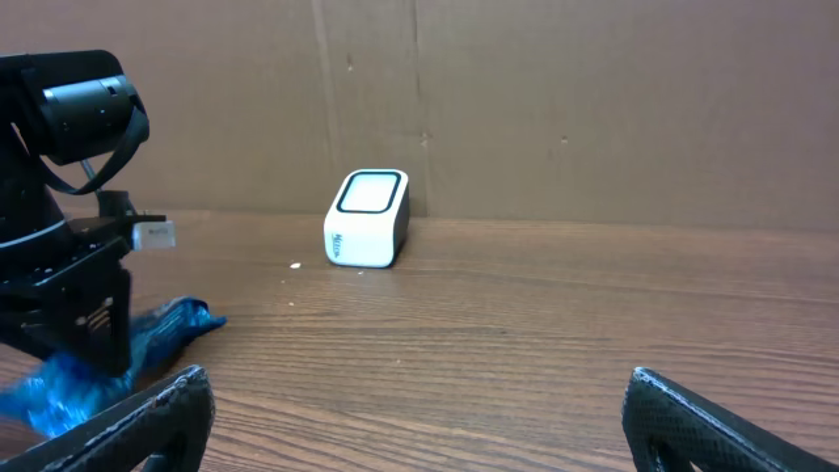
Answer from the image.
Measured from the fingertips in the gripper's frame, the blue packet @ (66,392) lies 25.3 cm left, 15.9 cm down and 15.6 cm forward.
